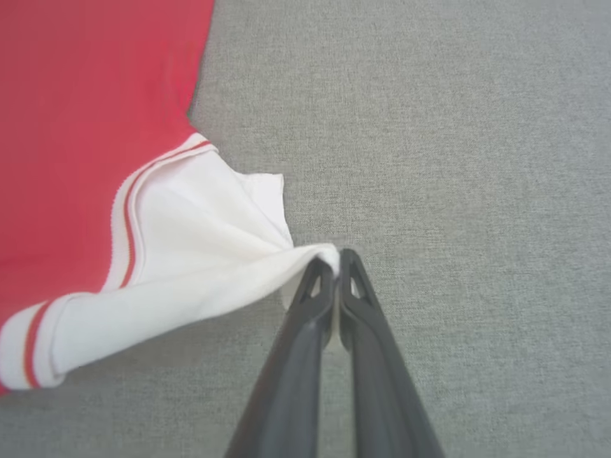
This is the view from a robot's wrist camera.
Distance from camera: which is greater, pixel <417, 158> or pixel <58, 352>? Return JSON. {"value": "pixel <417, 158>"}
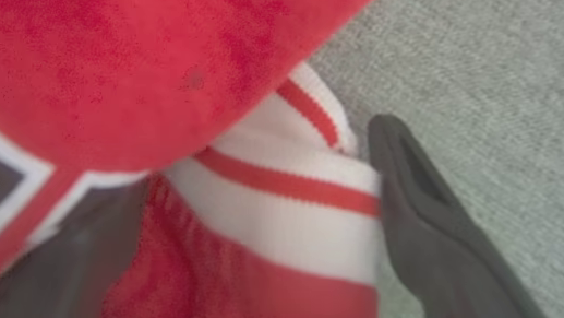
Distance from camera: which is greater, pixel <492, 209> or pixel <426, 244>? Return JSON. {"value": "pixel <492, 209>"}
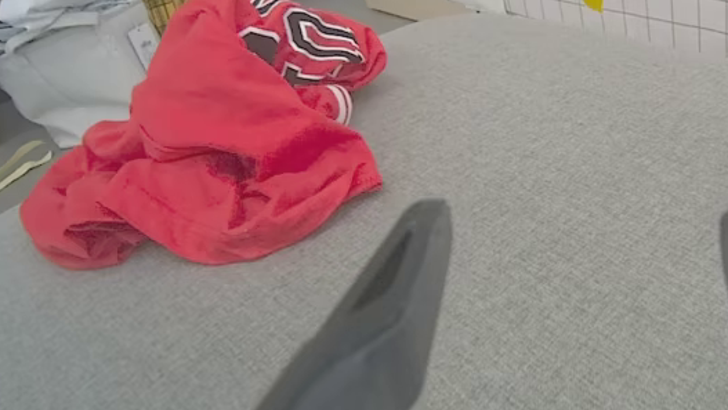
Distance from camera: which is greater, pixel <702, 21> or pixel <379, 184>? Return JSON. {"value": "pixel <702, 21>"}
